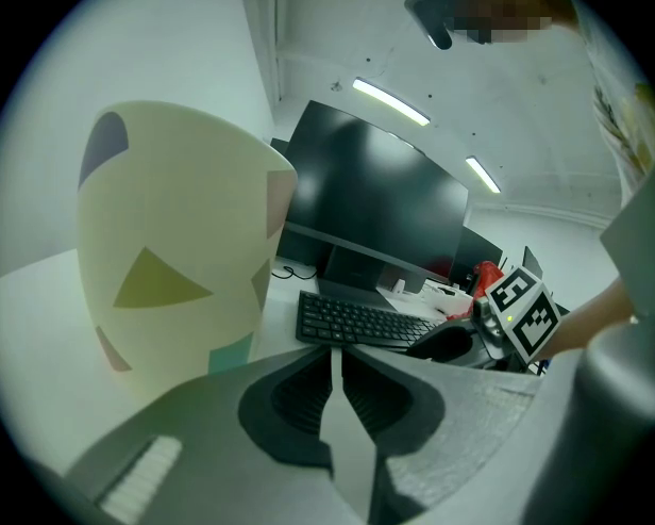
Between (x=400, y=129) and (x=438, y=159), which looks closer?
(x=400, y=129)

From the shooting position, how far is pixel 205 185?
2.19 inches

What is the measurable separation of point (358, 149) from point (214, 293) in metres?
0.393

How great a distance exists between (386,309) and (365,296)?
67 millimetres

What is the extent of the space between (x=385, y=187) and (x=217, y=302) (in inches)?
15.22

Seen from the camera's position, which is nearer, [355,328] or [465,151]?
[355,328]

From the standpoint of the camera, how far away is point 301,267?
49.4cm

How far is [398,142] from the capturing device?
1.094 feet

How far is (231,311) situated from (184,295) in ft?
0.105

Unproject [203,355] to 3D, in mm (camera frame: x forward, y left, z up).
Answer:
(79, 79, -58)

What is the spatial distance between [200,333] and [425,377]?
0.370 ft

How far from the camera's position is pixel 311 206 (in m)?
0.326

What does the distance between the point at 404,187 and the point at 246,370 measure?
0.438m

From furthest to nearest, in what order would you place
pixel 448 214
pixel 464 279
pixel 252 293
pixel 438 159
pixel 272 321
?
pixel 438 159
pixel 464 279
pixel 448 214
pixel 272 321
pixel 252 293

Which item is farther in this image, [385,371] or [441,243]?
[441,243]

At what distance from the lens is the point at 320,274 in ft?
1.558

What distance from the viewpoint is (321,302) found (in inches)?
11.25

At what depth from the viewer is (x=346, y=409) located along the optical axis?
12.2 cm

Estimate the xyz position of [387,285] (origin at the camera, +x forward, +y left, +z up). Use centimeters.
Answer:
(59.5, -23.3, -9.1)

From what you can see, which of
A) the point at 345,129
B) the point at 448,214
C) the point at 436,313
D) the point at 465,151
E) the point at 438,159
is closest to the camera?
the point at 345,129

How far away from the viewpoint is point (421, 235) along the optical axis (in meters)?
0.380

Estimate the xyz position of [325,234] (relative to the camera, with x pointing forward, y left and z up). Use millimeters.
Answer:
(340, 4, 59)

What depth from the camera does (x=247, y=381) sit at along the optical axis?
5.4cm
